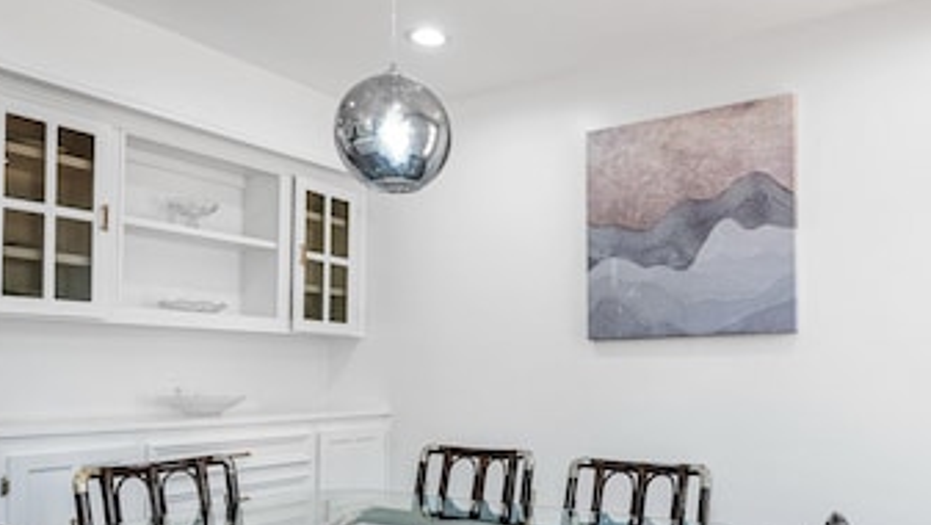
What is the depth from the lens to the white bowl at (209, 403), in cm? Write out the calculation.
Edge pixels: (163, 396), (242, 403)
True size across the line of sight ≈ 36.9 cm
Size in pixels = sqrt((242 - 163)^2 + (403 - 396)^2) = 79 px
Focal length ≈ 820 px
Depth = focal length * true size / size in pixels = 820 * 36.9 / 79 = 383.0 cm
